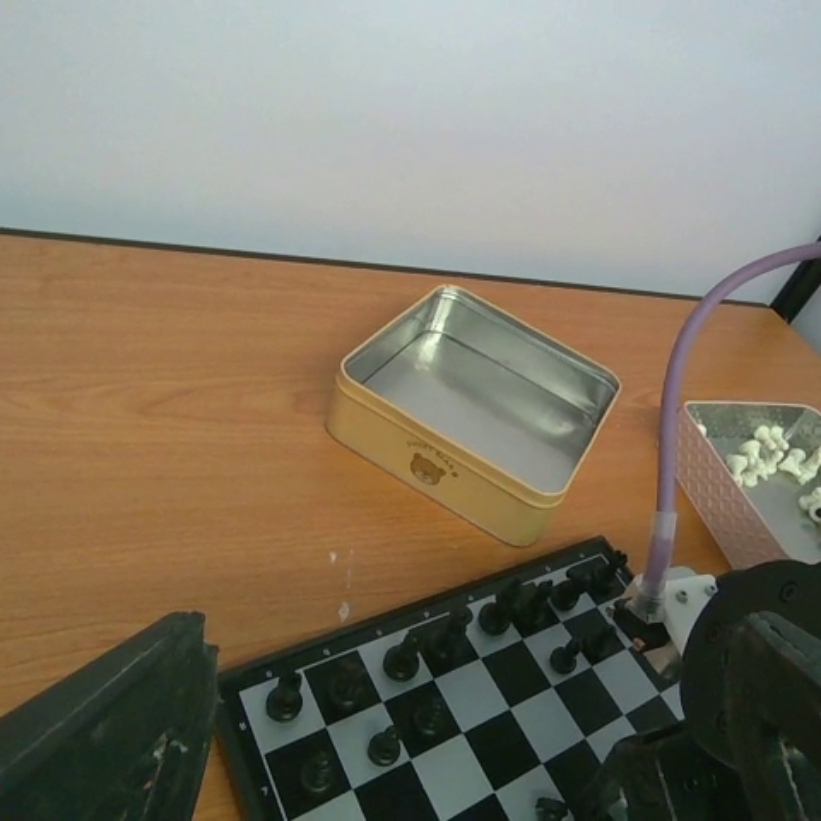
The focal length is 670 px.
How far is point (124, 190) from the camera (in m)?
0.597
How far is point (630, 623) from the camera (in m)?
0.290
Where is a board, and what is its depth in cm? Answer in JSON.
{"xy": [527, 734], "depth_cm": 35.5}
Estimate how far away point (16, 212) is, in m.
0.583
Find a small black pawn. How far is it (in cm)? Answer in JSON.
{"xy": [284, 700], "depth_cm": 31.9}
